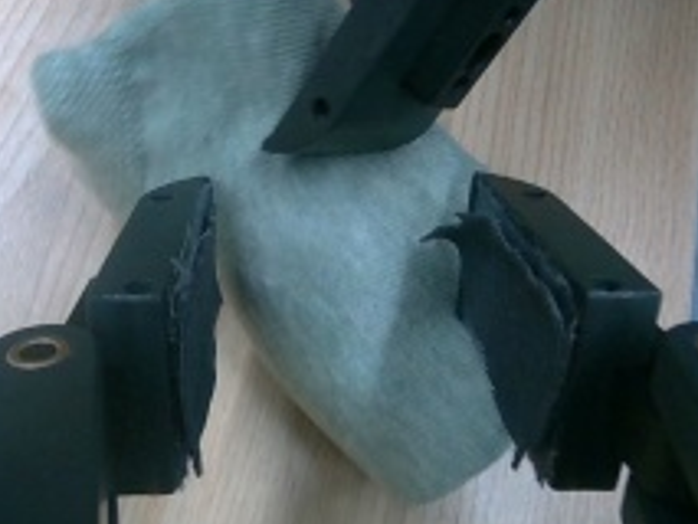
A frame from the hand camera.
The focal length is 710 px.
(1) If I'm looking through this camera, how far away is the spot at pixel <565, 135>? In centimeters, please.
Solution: Approximately 14.3 cm.
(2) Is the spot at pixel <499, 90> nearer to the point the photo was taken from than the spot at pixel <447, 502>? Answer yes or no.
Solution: No
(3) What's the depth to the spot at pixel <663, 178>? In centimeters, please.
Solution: That's 14.3 cm.
